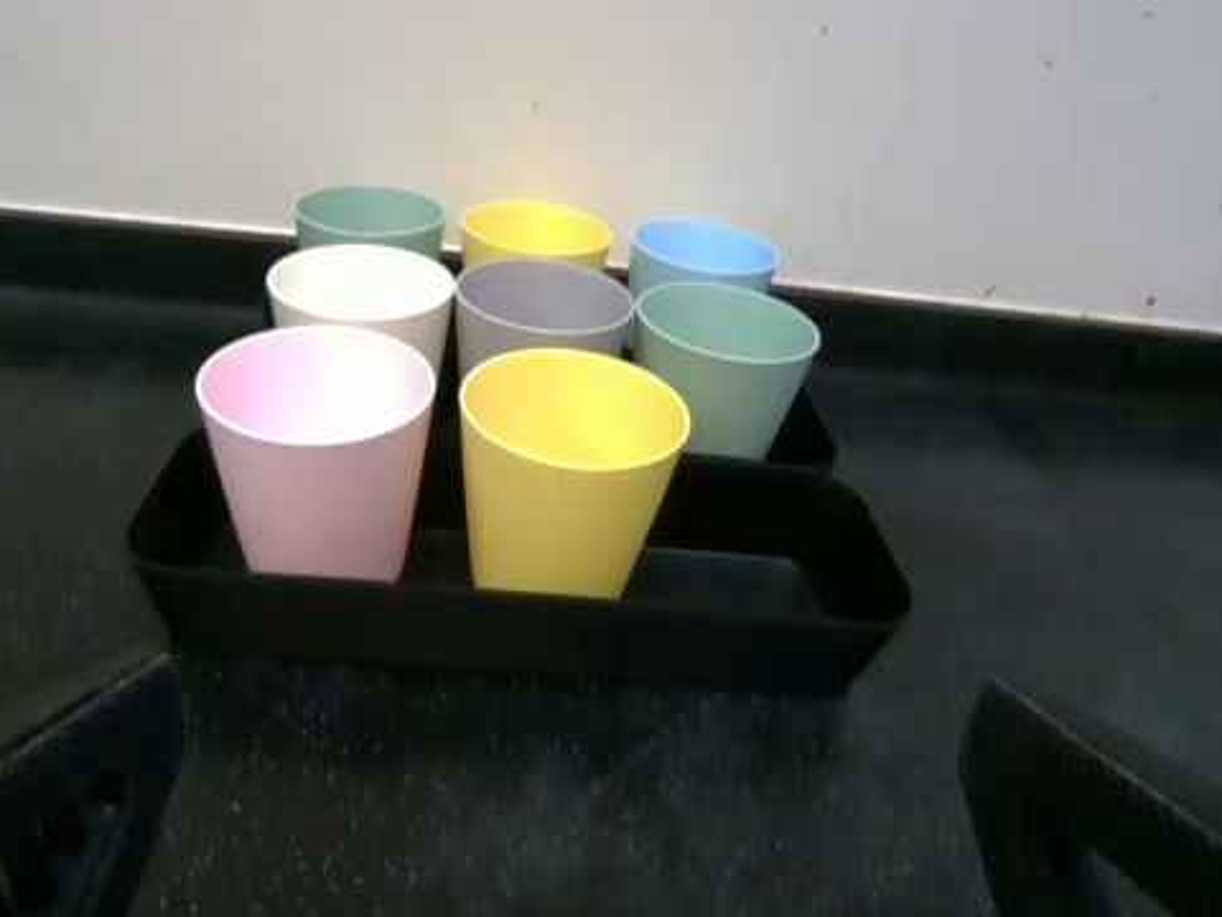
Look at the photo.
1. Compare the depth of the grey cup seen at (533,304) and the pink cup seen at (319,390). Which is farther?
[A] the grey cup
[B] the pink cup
A
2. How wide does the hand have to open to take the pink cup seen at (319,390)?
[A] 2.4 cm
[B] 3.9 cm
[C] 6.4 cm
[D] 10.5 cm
C
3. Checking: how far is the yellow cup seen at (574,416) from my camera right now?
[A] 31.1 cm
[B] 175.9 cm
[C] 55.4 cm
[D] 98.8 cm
A
